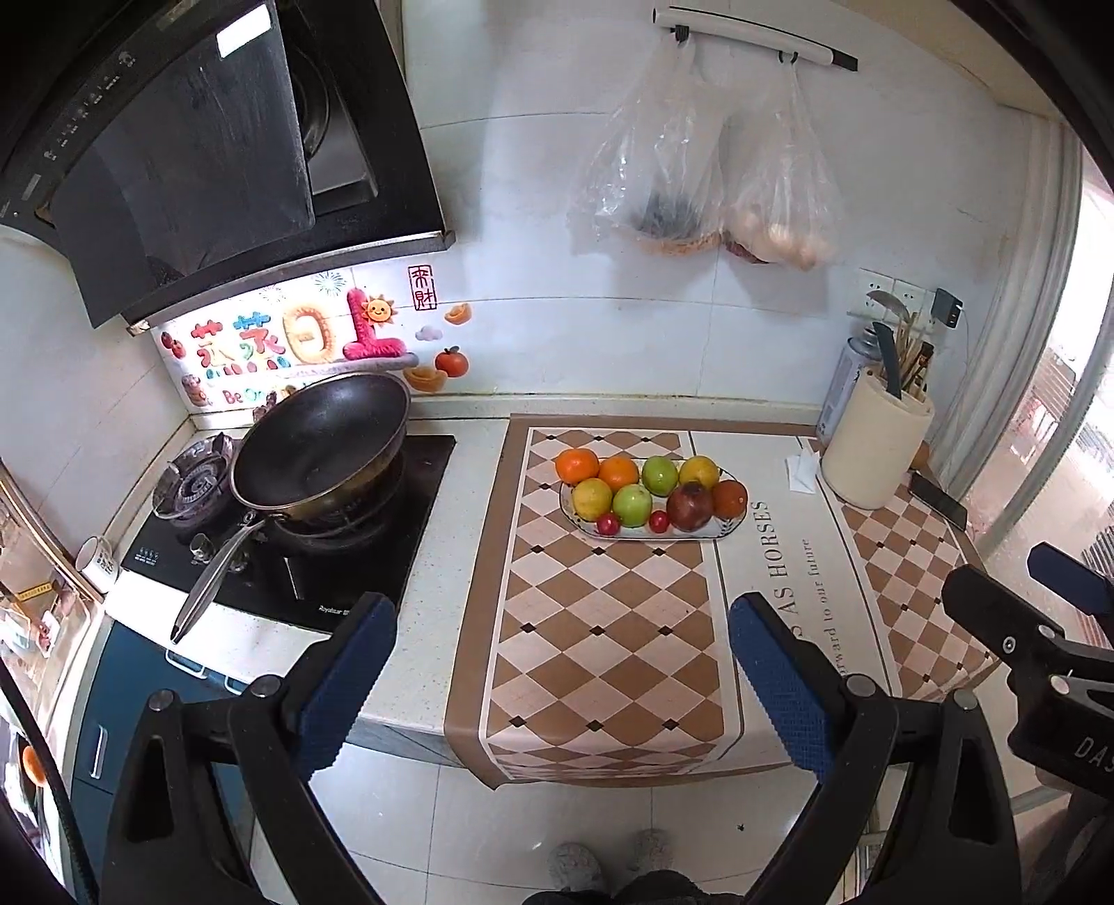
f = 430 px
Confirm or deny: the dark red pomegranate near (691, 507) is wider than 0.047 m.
Yes
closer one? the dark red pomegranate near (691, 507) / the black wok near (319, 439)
The dark red pomegranate
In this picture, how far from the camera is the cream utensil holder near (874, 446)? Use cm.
About 53.6 cm
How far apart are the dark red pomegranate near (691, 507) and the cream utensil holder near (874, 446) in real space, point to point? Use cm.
About 32.9 cm
